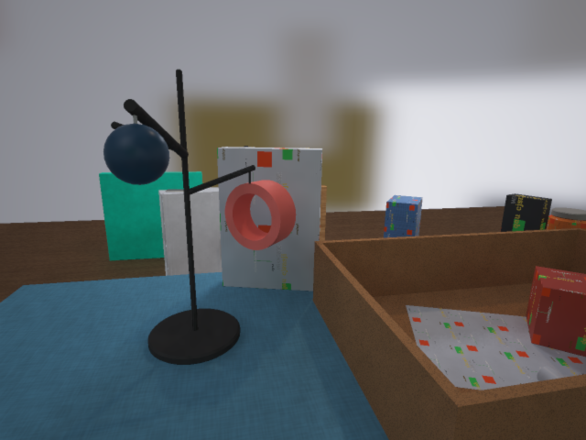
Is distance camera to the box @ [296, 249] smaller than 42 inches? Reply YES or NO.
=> YES
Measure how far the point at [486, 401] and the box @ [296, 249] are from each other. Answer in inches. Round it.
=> 18
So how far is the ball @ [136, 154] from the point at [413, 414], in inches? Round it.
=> 13
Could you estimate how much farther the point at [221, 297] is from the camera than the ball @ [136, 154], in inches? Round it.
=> 14
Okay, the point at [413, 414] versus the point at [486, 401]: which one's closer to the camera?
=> point at [486, 401]
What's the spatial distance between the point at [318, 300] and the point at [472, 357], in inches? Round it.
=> 10
